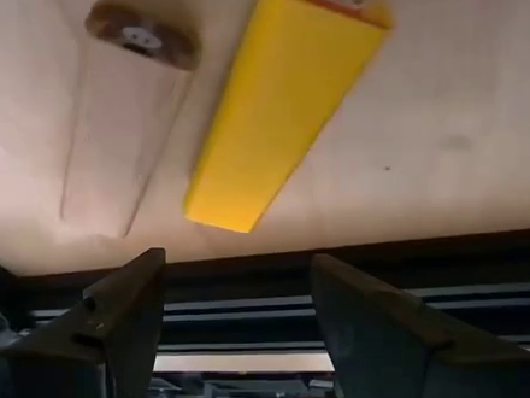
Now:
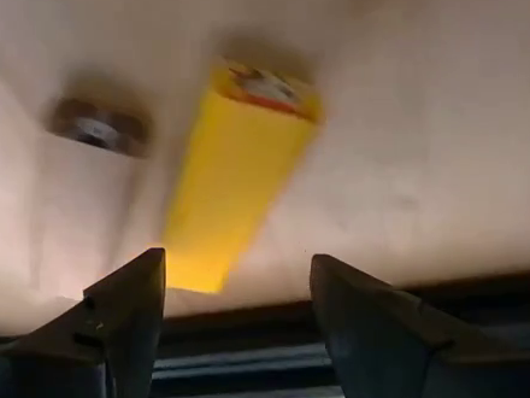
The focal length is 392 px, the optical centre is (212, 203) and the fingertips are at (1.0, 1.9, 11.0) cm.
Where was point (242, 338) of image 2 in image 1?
[267, 283]
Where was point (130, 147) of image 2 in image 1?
[177, 59]
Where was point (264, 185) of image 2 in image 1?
[315, 111]
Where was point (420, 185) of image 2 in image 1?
[482, 124]
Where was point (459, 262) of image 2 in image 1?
[506, 214]
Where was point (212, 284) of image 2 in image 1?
[244, 224]
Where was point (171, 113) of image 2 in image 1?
[220, 26]
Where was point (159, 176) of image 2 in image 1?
[201, 101]
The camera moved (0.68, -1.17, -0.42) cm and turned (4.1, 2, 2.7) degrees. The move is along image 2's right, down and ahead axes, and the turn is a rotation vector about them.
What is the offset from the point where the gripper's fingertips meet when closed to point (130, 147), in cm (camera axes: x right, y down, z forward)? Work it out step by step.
In image 1: (177, 59)
Lens distortion: small
With the camera's turn undone = (177, 59) rotated by (-4.1, -2, -2.7) degrees = (158, 92)
Disparity in y = 92 - 147 = -55 px
Pixels from centre = 92 - 203 = -111 px
Depth = (focal length · move down - pixels from centre · move ahead) / disparity = (392 · (-1.17) - (-111) · (-0.42)) / (-55) = (-458.64 - 46.62) / (-55) = -505.26 / (-55) = 9.2 cm
Right of the camera = (x - centre x) · depth / focal length = (130 - 212) · 9.2 / 392 = -1.9 cm
Down from the camera = (y - centre y) · depth / focal length = (147 - 203) · 9.2 / 392 = -1.3 cm
Offset = (right, down, depth) - fingertips = (-1.9, -1.3, 9.2) - (1.0, 1.9, 11.0) = (-2.9, -3.2, -1.8) cm
If I closed now, would that point be between the fingertips? no
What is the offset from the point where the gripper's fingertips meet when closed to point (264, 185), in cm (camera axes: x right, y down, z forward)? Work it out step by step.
In image 1: (315, 111)
Lens distortion: small
With the camera's turn undone = (315, 111) rotated by (-4.1, -2, -2.7) degrees = (295, 136)
Disparity in y = 136 - 185 = -49 px
Pixels from centre = 136 - 203 = -67 px
Depth = (focal length · move down - pixels from centre · move ahead) / disparity = (392 · (-1.17) - (-67) · (-0.42)) / (-49) = (-458.64 - 28.14) / (-49) = -486.78 / (-49) = 9.9 cm
Right of the camera = (x - centre x) · depth / focal length = (264 - 212) · 9.9 / 392 = 1.3 cm
Down from the camera = (y - centre y) · depth / focal length = (185 - 203) · 9.9 / 392 = -0.5 cm
Offset = (right, down, depth) - fingertips = (1.3, -0.5, 9.9) - (1.0, 1.9, 11.0) = (0.3, -2.4, -1.1) cm
If I closed now, would that point be between the fingertips? no
